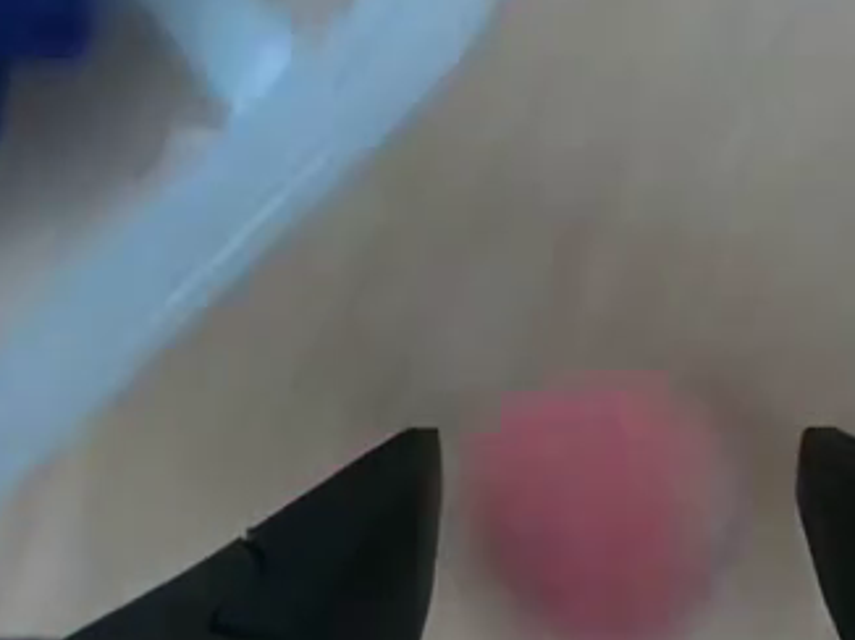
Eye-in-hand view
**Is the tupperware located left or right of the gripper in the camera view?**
left

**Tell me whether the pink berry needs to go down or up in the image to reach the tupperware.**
up

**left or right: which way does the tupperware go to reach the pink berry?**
right

